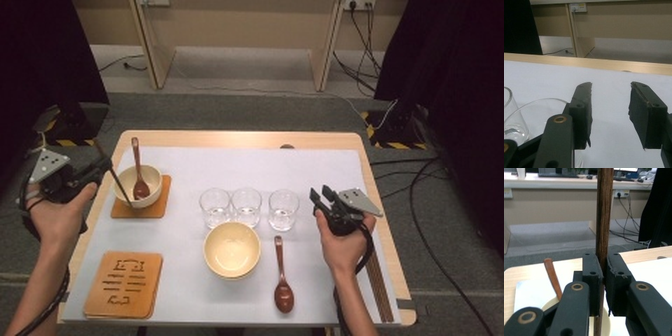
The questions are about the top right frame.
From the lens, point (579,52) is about 1.93 metres away.
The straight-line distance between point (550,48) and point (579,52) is 0.76 metres.
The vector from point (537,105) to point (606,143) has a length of 0.11 metres.
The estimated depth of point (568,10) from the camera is 1.61 metres.
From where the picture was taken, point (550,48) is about 2.49 metres away.
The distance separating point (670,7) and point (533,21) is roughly 1.21 metres.
